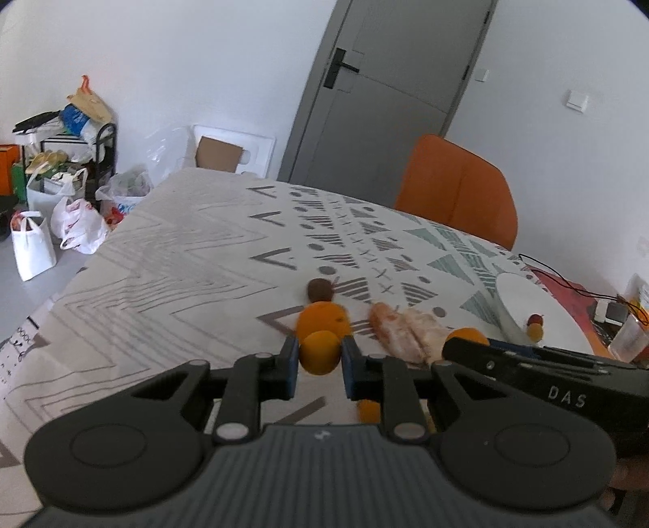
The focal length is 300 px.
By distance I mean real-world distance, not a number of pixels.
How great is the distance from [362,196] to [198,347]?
1719mm

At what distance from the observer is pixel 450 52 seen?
1.300m

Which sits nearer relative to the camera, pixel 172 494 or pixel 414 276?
pixel 172 494

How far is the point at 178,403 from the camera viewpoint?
2.62 inches

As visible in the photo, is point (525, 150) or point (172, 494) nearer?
point (172, 494)

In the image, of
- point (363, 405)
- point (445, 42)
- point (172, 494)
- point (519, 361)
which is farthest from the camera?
point (445, 42)

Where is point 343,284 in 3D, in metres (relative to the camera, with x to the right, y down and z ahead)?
(0.021, 0.012, 0.293)

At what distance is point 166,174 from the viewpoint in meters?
1.295

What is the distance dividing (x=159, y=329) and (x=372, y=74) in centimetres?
166.2

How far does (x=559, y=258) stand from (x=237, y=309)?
3.769ft

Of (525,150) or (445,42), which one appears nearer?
(525,150)

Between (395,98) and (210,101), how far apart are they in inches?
39.79

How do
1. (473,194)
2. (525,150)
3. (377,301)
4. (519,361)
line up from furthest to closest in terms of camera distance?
(525,150) > (473,194) > (377,301) > (519,361)

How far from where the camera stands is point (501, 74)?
1145 mm

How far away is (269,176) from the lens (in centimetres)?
164.8

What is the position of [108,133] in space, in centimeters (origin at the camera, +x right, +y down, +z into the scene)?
(-115.4, -74.5, 119.9)

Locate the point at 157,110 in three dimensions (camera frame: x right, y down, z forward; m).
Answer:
(-0.889, -0.871, 1.286)

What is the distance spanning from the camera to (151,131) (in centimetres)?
134.5

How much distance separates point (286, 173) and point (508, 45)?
59.89 inches

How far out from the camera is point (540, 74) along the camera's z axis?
2.937 feet

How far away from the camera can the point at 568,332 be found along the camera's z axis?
344 millimetres

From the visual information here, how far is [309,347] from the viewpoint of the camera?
136mm

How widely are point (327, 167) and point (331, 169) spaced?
27 millimetres
